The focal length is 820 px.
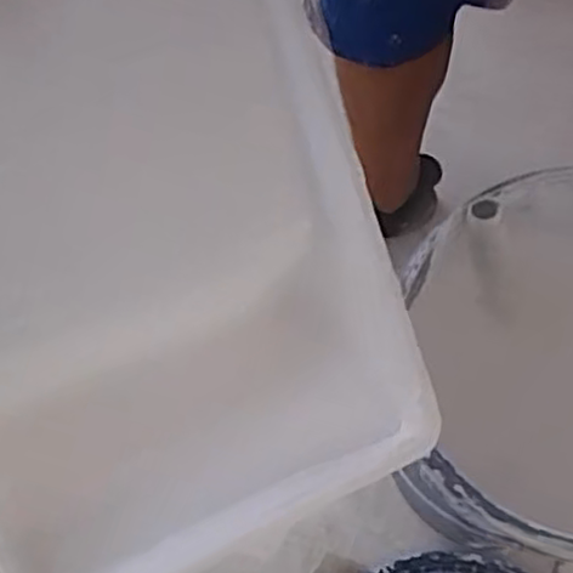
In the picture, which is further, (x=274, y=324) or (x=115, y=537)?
(x=274, y=324)

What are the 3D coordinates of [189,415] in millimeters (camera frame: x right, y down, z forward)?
(-58, 78, 485)

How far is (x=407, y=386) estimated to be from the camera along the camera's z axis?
20.31 inches

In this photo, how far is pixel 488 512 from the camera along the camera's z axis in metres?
0.614

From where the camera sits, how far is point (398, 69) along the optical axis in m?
0.810

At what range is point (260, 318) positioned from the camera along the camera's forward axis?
509 millimetres

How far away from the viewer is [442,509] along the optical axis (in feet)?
2.192

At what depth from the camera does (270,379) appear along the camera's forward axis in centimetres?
50.1

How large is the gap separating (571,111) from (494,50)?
115 mm

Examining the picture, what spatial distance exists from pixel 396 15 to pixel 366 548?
22.19 inches

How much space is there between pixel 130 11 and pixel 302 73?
109 mm

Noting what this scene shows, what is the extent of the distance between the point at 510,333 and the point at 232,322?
0.451 metres

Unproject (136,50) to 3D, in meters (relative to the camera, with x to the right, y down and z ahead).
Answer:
(-0.090, -0.139, 0.496)

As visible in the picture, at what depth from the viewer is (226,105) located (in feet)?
1.678

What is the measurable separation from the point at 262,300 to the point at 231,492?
119 millimetres

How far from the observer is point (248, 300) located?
0.509m

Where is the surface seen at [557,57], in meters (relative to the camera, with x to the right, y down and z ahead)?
(0.316, -0.265, 1.012)

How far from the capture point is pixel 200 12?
50.2 centimetres

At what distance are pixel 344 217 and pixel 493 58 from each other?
0.593 m
